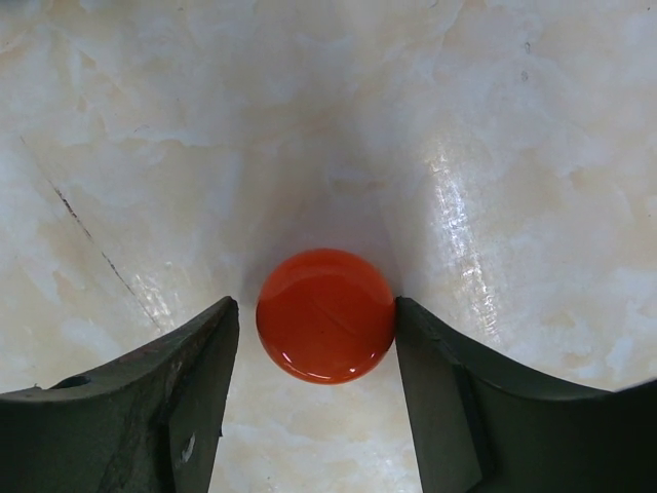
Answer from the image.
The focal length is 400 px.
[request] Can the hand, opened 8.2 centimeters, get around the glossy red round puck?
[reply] yep
